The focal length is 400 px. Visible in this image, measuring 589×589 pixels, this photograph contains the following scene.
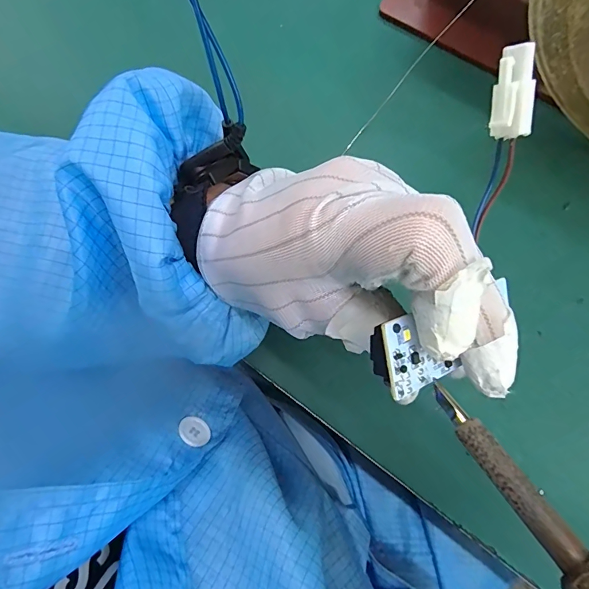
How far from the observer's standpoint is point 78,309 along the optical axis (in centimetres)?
17.6

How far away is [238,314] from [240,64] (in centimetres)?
24.7

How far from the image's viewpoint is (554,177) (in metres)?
0.240

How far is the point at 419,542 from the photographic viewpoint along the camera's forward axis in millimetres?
345

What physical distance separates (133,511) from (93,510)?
0.021 meters

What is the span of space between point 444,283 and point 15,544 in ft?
0.516

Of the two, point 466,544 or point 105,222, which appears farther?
point 466,544

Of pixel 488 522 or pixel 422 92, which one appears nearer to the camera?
pixel 488 522

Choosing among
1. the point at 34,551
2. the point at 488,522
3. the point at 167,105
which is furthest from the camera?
the point at 488,522

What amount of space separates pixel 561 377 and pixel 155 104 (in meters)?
0.250

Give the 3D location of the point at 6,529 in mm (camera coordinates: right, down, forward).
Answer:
(-94, 77, 129)

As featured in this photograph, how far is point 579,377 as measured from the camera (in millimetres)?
224

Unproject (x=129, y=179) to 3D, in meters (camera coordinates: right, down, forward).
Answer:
(-0.058, -0.040, 0.138)

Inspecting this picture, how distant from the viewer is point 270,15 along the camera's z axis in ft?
0.977

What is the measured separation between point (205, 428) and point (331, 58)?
27.6 cm

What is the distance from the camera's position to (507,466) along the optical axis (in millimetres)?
104

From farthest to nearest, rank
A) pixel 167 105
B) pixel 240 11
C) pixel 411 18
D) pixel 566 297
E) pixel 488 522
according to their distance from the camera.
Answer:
1. pixel 240 11
2. pixel 411 18
3. pixel 566 297
4. pixel 488 522
5. pixel 167 105

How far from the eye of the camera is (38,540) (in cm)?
13.5

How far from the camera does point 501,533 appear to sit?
207mm

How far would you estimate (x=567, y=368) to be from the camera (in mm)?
225

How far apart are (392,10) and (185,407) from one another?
0.951 feet

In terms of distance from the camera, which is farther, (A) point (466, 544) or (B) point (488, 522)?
(A) point (466, 544)

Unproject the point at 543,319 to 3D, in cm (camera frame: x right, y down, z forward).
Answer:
(14.5, 1.5, 23.0)
